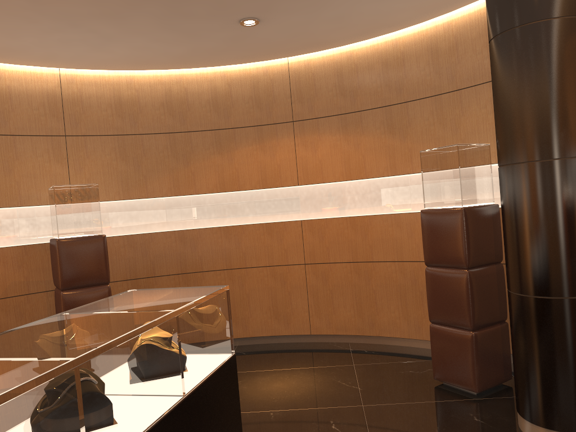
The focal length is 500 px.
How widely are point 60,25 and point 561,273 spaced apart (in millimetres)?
4248

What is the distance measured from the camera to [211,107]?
590 centimetres

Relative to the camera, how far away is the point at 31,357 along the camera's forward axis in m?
1.54

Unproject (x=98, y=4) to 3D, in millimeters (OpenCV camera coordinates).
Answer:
(-1478, -1644, 3884)

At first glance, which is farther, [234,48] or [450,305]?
[234,48]

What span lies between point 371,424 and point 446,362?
0.93 meters

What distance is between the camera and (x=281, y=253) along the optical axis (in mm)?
5878

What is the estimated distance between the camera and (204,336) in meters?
2.36

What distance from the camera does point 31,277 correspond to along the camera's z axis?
5244mm

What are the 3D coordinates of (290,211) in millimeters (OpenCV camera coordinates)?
(30, -56, 5844)

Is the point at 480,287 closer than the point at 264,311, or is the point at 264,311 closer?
the point at 480,287

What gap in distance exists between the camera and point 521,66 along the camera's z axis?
10.0 feet

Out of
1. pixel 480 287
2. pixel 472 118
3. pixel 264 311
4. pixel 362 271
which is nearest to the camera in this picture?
pixel 480 287

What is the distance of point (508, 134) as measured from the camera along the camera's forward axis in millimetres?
3183

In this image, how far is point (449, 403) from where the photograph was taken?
3.85 m

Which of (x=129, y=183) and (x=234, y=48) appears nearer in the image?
(x=234, y=48)

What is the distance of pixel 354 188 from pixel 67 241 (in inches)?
118

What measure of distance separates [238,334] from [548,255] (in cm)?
383

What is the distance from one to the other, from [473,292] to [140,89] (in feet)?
13.9

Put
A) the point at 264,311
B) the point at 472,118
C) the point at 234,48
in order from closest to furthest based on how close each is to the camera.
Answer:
the point at 472,118 < the point at 234,48 < the point at 264,311

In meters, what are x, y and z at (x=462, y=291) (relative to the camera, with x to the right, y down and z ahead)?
(1.38, 0.59, 3.94)

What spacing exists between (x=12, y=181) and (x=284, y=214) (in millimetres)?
2924

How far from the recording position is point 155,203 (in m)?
5.83
